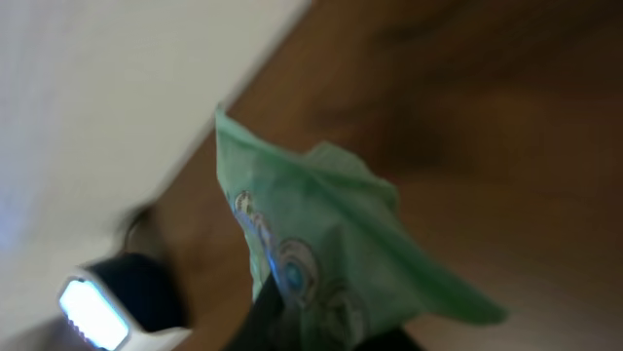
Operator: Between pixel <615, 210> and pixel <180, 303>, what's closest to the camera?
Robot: pixel <615, 210>
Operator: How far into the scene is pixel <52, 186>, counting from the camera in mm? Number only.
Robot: 291
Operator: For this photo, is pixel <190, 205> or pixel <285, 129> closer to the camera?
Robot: pixel <285, 129>
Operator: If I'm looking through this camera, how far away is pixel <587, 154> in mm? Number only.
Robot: 158
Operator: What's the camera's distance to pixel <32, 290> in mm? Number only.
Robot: 449
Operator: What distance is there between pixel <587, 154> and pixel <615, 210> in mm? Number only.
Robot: 29
